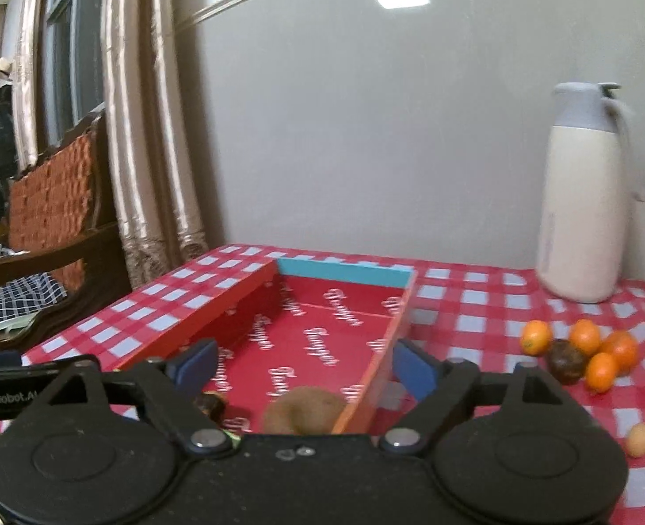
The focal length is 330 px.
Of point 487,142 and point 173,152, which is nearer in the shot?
point 487,142

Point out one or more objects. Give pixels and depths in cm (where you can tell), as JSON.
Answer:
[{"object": "white thermos jug", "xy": [585, 204], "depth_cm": 28.1}, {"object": "brown kiwi", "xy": [304, 412]}, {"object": "dark round fruit", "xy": [566, 361], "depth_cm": 20.9}, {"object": "small tan fruit", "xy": [639, 440]}, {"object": "red cardboard box", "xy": [315, 341], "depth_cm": 31.9}]

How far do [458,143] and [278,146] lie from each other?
0.328 m

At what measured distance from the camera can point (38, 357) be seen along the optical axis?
0.951 ft

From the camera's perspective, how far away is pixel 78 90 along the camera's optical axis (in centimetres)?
104.1

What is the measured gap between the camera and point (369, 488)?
0.044 meters

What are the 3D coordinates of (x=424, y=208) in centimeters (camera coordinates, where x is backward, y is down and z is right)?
(-51.8, -8.8, 16.6)

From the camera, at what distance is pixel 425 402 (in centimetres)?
7.0

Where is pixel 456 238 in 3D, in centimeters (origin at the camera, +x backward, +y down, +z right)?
(-50.8, -3.9, 21.8)

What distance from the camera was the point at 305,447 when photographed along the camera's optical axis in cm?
5.5

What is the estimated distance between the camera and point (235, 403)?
9.55 inches

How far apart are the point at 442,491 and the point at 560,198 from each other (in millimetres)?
391

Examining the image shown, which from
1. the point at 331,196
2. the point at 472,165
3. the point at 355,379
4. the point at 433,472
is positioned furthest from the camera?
the point at 331,196

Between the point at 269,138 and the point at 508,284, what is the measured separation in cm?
48.9

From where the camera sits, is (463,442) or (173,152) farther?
(173,152)

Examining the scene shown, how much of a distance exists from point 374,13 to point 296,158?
0.306m

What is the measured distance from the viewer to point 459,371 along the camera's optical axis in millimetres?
84

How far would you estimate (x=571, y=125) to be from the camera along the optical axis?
27.2 centimetres
